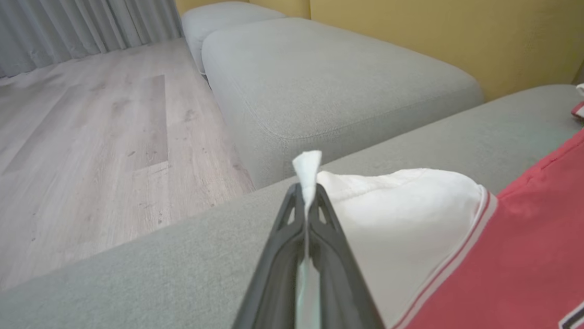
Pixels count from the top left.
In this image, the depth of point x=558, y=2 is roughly 466 mm.
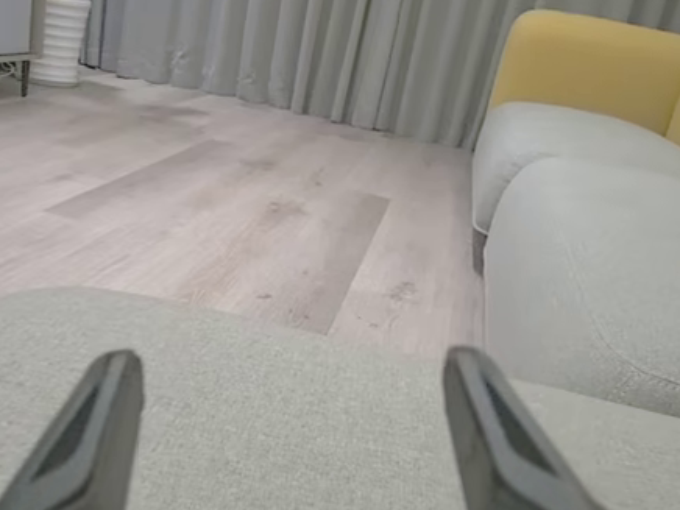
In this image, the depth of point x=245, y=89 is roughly 3815 mm.
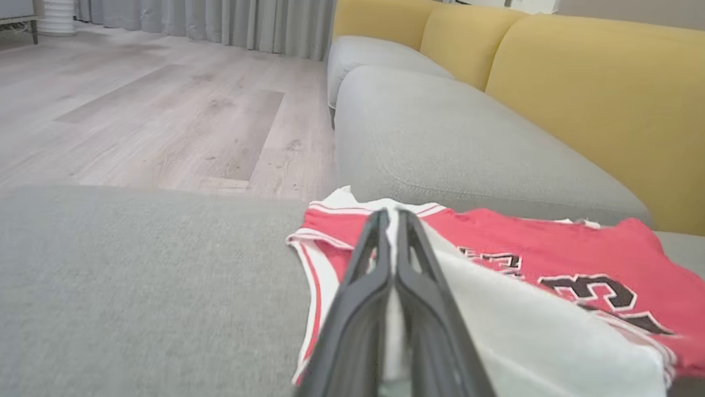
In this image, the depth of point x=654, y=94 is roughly 778 mm.
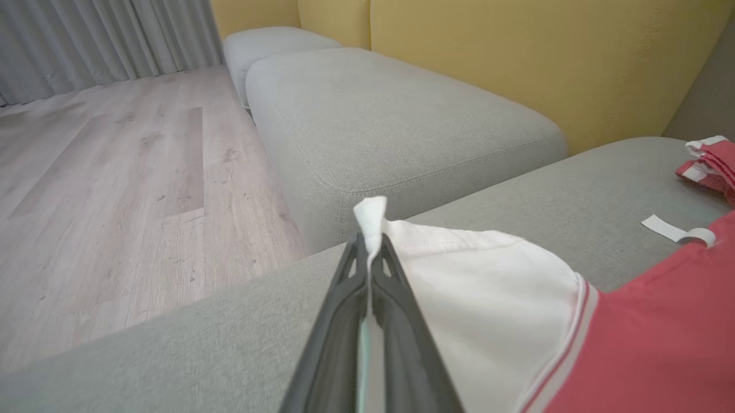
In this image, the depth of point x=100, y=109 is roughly 1905 mm.
